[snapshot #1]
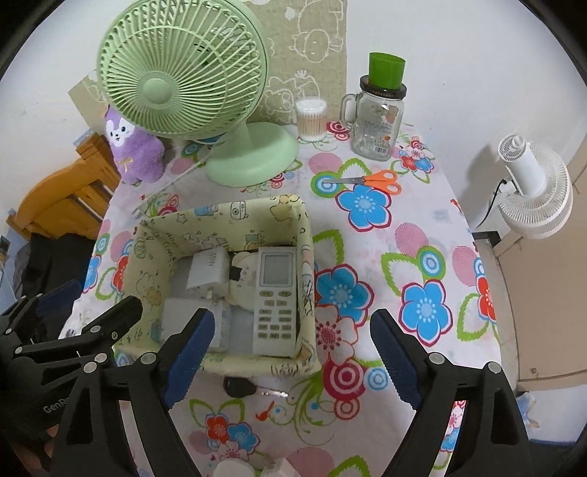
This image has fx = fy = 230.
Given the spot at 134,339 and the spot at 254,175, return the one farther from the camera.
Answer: The spot at 254,175.
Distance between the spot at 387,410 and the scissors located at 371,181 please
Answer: 0.326 m.
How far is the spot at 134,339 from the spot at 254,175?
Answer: 0.293 m.
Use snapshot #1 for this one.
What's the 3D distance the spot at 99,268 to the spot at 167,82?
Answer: 0.363 m.
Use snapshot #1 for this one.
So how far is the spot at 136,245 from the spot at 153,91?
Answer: 0.169 m.
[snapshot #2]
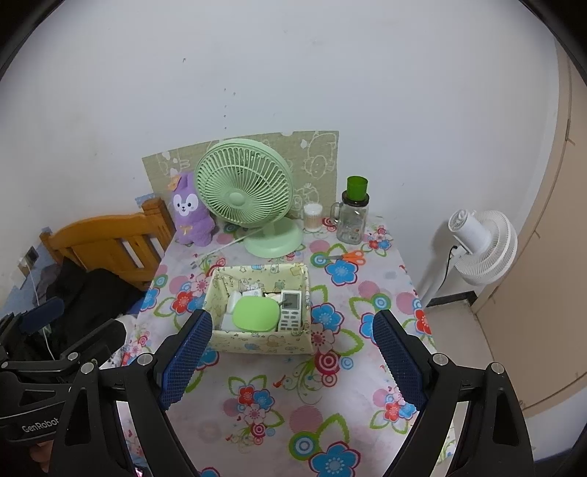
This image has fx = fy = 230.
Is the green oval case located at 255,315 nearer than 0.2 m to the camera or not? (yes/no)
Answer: No.
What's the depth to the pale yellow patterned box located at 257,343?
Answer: 0.362 m.
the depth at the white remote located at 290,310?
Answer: 0.442 m.
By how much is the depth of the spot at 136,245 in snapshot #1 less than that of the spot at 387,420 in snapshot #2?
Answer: 0.080 m.
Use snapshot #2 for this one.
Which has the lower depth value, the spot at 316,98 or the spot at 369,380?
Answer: The spot at 369,380.
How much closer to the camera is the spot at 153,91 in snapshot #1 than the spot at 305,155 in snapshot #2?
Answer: 0.438 m.
